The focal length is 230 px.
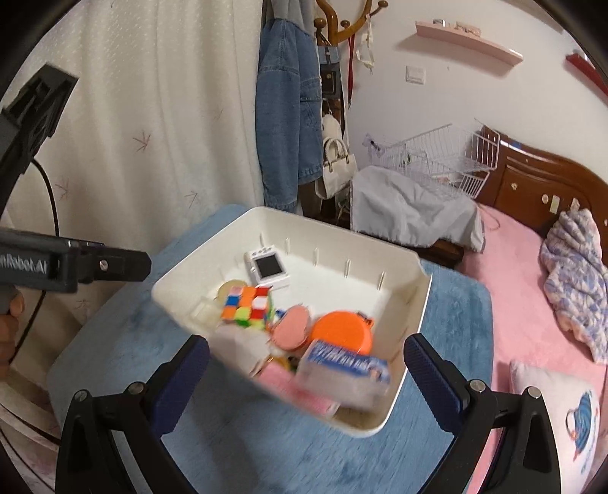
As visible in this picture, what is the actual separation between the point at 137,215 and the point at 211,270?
26.0 centimetres

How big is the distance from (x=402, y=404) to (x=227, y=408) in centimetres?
20.8

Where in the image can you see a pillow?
(570, 418)

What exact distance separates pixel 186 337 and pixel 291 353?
6.23 inches

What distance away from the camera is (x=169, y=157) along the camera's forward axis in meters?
0.40

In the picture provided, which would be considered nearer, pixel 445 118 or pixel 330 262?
pixel 330 262

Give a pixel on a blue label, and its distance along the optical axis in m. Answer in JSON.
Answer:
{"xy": [344, 366], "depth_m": 0.195}

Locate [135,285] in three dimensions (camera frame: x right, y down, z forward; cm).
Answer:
(-34.3, 3.5, 37.6)

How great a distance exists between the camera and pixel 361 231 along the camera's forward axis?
2.748 ft

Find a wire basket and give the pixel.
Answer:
[437,156]

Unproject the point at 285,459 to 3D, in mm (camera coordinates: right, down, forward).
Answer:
(-24, 206, 188)

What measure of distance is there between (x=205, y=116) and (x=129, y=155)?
215mm

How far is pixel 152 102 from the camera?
0.30 m

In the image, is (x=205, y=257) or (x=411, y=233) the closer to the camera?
(x=205, y=257)

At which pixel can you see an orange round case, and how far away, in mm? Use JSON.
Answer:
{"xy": [342, 334], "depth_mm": 260}

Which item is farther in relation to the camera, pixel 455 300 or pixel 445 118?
pixel 445 118

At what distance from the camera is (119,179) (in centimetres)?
33.7

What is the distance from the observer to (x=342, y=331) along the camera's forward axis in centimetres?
26.3

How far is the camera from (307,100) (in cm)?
60.1

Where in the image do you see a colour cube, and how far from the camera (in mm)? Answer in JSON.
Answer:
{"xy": [249, 306], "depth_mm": 281}

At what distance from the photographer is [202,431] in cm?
20.5

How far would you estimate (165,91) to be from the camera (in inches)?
12.67

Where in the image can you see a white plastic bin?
[414, 304]
